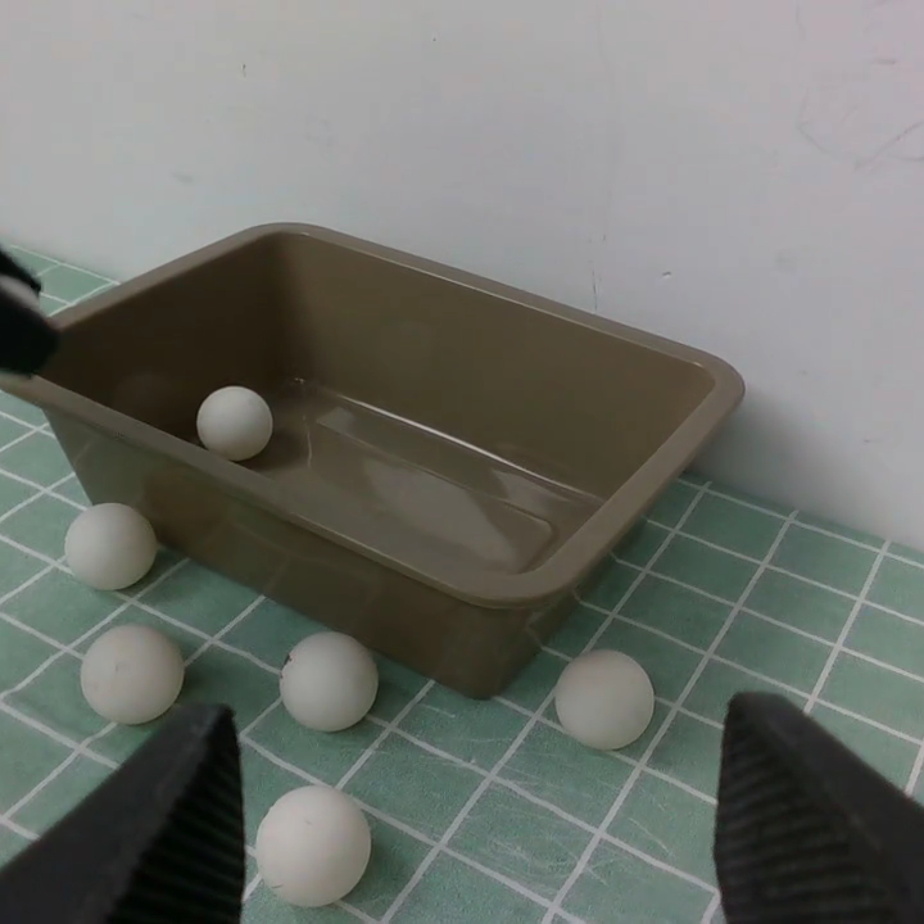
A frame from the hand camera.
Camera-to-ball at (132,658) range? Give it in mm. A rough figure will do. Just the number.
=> 478
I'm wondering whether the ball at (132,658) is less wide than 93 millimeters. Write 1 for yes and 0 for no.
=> 1
